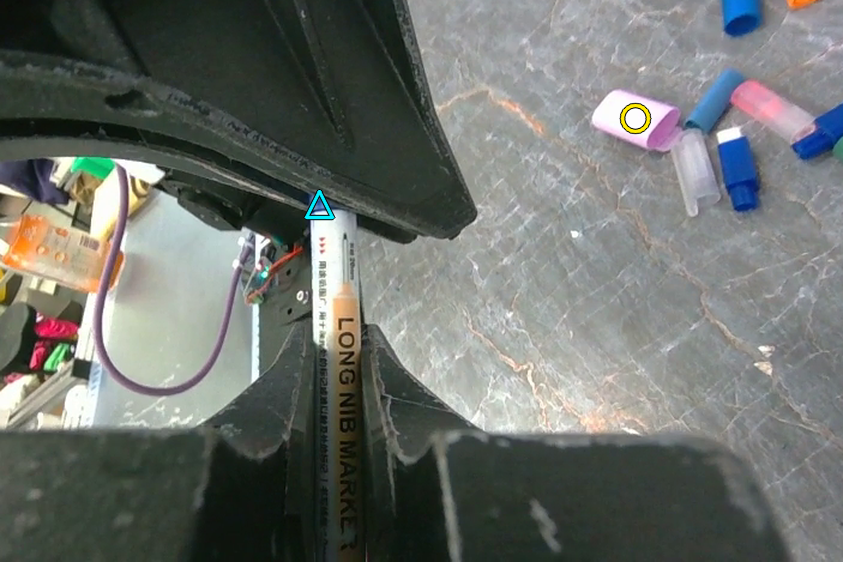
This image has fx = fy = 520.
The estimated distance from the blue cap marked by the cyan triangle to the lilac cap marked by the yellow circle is 229 millimetres.
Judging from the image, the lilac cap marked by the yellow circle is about 43 millimetres long.
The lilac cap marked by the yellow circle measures 25 millimetres across.
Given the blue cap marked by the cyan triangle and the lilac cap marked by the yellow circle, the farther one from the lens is the lilac cap.
